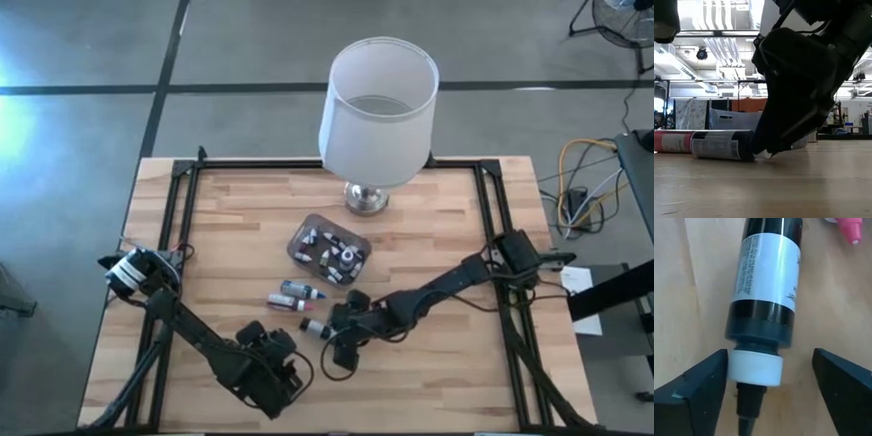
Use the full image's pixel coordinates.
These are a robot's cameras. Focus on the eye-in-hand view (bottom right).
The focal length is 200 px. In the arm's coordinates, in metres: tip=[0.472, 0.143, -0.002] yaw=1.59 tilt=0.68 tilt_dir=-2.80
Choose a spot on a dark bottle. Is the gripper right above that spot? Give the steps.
Dark bottle: pixel (765, 285)
Where the gripper would land: (775, 360)
Gap right in the picture ≈ 0.001 m
Gap up in the picture ≈ 0.030 m
Picture right, in the arm's axes = (cos(yaw), sin(yaw)) = (cos(1.59), sin(1.59)) = (-0.019, 1.000)
Picture up, in the arm's axes = (-sin(yaw), cos(yaw)) = (-1.000, -0.019)
Move = gap right * picture right + gap up * picture up = 0.001 * (-0.019, 1.000) + 0.030 * (-1.000, -0.019) = (-0.030, 0.000) m
Target = tip + move = (0.472, 0.143) + (-0.030, 0.000) = (0.442, 0.143) m
Length of the move = sqrt((-0.030)^2 + 0.000^2) = 0.030 m
Lined up (within 0.02 m)? 0.030 >= 0.02, so no
